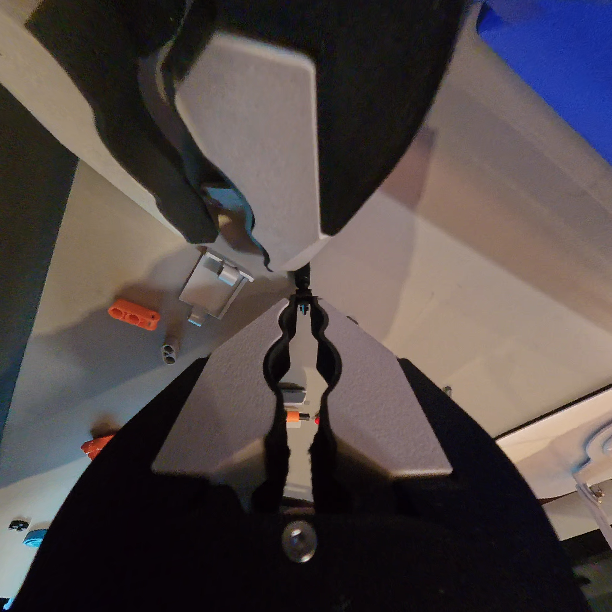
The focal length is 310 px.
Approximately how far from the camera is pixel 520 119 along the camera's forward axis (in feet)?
0.424

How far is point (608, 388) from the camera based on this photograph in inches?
8.96

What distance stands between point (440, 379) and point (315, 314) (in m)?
0.137

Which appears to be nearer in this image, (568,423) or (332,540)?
(332,540)

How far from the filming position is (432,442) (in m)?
0.068

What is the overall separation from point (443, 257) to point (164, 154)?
0.132m

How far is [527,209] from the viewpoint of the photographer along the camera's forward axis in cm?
14.9

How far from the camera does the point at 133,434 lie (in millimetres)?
68

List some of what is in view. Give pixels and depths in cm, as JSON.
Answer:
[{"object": "small black connector", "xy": [303, 280], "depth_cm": 15.0}]

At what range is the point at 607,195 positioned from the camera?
0.148m

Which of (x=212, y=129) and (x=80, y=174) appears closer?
(x=212, y=129)

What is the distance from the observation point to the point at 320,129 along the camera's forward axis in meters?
0.046

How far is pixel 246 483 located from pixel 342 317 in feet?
0.218

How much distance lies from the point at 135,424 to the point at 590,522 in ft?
1.939

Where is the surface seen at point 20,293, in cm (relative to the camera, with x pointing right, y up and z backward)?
(-13.4, 0.5, -14.3)

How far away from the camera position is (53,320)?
165 millimetres

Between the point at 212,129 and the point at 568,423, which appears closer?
the point at 212,129

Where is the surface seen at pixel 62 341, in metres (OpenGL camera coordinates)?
(-0.140, -0.021, -0.173)
